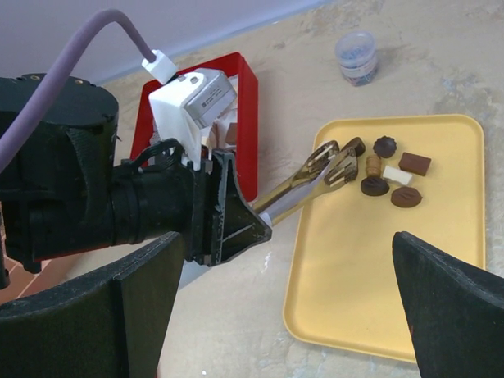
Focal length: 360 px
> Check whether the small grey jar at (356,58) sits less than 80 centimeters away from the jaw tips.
yes
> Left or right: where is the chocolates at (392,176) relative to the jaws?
right
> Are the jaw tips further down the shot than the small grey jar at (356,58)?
yes
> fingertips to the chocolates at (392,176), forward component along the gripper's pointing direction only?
8.8 inches
